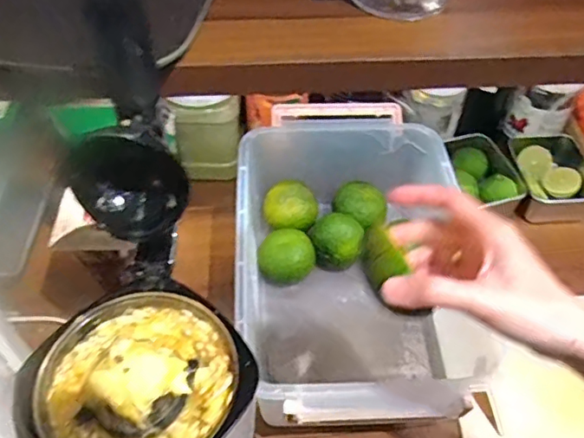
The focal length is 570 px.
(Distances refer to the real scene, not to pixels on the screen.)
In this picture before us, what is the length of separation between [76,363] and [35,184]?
1.002ft

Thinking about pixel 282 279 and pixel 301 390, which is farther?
pixel 282 279

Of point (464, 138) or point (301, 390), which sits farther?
point (464, 138)

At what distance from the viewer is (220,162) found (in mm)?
820

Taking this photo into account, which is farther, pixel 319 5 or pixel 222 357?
pixel 319 5

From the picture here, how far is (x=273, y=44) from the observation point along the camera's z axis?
0.53 metres

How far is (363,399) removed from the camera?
519 mm

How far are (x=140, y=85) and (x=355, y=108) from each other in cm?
38.1

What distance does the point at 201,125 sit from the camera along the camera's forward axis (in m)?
0.78

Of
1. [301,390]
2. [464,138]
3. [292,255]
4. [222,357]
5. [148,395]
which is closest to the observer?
[148,395]

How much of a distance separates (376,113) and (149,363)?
47.5 centimetres

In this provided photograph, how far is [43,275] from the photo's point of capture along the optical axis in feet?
2.37

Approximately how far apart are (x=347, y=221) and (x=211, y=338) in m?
0.29

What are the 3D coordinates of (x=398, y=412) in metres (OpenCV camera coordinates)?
(0.096, 0.175, 0.517)

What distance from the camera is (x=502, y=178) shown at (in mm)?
786

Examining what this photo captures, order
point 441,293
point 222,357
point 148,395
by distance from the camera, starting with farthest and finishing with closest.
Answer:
point 222,357 > point 148,395 > point 441,293

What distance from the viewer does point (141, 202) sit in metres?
0.46

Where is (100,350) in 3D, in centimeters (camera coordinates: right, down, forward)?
(-15.9, 10.9, 47.4)

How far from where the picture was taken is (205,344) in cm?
47.9

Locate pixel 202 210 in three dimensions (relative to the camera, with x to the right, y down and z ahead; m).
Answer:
(-0.134, -0.012, 0.857)

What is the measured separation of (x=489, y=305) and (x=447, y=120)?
546 mm

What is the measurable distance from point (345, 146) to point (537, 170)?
29.7 centimetres

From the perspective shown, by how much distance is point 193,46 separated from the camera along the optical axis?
1.657 ft
